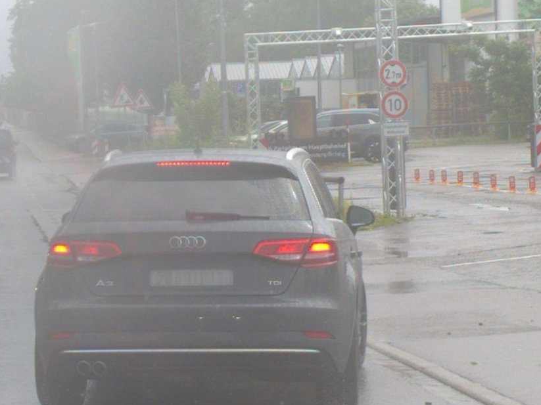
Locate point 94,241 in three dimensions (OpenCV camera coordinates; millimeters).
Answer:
(-886, 194, 11332)

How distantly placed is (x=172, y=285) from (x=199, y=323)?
279mm

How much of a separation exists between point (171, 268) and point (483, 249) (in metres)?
16.0

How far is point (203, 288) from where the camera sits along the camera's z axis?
11.3 m

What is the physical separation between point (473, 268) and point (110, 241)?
12.7m

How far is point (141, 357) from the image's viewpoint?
11.3 meters

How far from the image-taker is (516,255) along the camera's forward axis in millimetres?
25113

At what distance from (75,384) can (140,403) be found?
362 millimetres

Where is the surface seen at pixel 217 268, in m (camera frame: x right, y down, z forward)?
(-0.27, 0.34, 11.46)

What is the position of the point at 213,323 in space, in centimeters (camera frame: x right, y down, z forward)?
(-28, 59, 1115)

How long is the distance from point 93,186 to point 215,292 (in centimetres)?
81

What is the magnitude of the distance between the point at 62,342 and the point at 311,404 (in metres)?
1.30

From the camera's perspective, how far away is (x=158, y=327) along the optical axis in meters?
11.3

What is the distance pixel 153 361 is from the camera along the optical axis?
11277 millimetres

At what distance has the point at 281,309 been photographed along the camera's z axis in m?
11.3

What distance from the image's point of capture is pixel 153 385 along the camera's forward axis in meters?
11.4

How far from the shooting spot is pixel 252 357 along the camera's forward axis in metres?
11.2

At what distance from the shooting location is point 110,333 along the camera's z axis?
37.0ft
